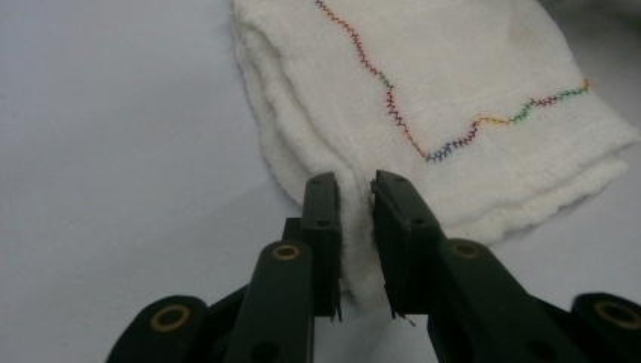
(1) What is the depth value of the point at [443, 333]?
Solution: 0.063 metres
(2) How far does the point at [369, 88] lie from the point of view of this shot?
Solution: 0.107 metres
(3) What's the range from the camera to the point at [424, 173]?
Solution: 0.100 metres
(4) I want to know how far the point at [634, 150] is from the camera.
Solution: 0.143 metres
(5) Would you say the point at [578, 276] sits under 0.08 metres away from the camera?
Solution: No
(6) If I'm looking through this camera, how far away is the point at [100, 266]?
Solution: 0.098 metres
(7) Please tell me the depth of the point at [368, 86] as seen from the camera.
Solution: 0.107 metres
